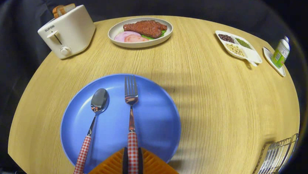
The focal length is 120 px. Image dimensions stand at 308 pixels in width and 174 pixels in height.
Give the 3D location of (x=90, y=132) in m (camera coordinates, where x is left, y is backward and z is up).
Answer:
(0.100, -0.160, -0.083)

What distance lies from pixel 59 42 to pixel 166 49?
0.315 meters

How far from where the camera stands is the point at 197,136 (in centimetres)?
17.9

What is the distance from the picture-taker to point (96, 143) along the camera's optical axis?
171mm

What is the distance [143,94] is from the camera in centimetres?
21.9

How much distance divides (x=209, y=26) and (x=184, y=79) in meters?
0.360

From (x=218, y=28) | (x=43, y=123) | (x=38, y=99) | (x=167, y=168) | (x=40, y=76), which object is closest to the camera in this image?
(x=167, y=168)

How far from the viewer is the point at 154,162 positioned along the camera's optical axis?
0.098 metres

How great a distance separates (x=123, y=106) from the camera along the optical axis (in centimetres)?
20.9

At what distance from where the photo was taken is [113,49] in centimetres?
32.8

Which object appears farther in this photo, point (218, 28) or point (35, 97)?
point (218, 28)

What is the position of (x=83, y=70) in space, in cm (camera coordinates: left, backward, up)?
(18.4, -28.3, 5.5)

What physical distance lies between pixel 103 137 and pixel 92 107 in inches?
2.61

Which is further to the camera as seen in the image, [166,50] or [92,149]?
[166,50]

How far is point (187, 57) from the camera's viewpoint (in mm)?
289

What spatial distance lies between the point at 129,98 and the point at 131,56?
6.07 inches

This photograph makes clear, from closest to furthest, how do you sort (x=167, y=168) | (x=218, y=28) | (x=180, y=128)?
(x=167, y=168) → (x=180, y=128) → (x=218, y=28)

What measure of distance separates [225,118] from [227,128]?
0.076 feet

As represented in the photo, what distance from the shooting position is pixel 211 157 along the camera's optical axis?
0.154m

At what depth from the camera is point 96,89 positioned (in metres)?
0.219

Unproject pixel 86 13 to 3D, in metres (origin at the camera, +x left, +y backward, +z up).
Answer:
(0.233, -0.327, 0.334)

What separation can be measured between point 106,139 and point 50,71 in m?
0.343

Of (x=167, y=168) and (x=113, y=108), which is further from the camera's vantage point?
(x=113, y=108)
